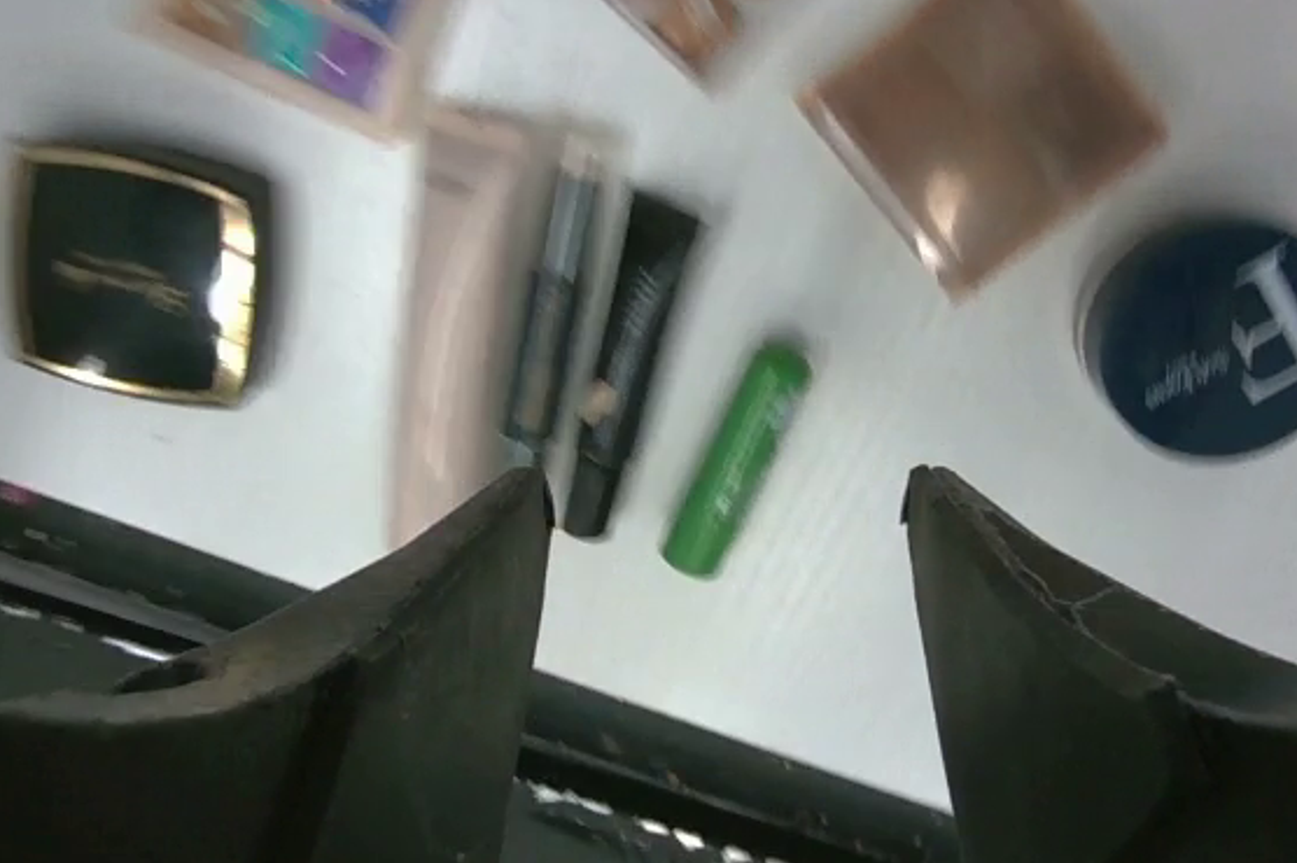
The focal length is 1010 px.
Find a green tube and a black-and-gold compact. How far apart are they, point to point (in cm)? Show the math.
Green tube: at (773, 386), depth ≈ 26.7 cm
Black-and-gold compact: at (141, 250), depth ≈ 25.9 cm
Offset across the image ≈ 16.7 cm
Depth offset = 26.7 − 25.9 = 0.8 cm
Straight-line distance = √(offset across the image² + depth offset²) = √(16.7² + 0.8²) = 16.7 cm
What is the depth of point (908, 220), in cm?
26.1
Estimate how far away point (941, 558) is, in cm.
12.5
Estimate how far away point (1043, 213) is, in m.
0.258
